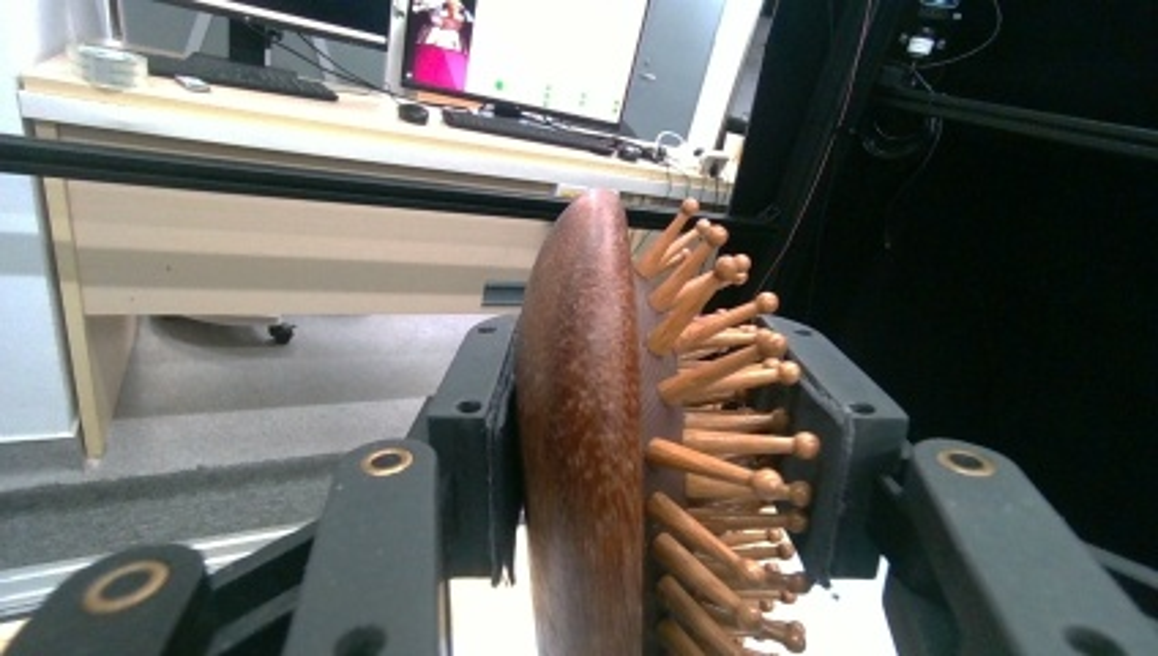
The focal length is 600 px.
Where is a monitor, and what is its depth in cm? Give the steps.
Location: (533, 56)
Edge pixels: (405, 37), (632, 64)
Apparent span = √((632 − 405)² + (64 − 37)²) = 229 px
Actual span ≈ 61.4 cm
Distance from the camera = focal length × actual span / apparent span = 600 × 61.4 / 229 = 160.9 cm
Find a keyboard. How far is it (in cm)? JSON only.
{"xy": [274, 80], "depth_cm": 131.4}
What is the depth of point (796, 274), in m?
1.349
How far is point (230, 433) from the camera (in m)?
1.384
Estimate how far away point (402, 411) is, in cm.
160.7
